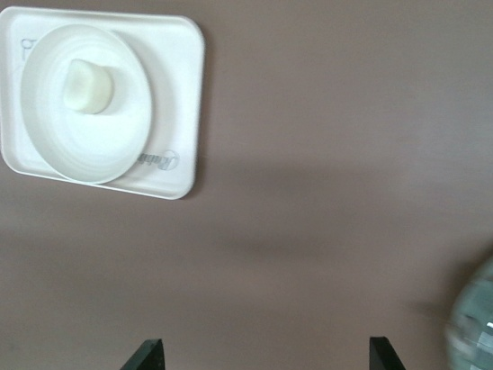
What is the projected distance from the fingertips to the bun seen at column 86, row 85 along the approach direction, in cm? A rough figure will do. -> 28 cm
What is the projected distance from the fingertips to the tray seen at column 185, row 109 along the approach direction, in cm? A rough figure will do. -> 29 cm
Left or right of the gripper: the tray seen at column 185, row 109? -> left
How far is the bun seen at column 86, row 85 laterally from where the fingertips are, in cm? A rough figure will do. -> 23 cm left
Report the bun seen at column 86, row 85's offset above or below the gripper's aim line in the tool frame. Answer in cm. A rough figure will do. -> 19 cm up
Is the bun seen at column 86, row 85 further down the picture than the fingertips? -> no
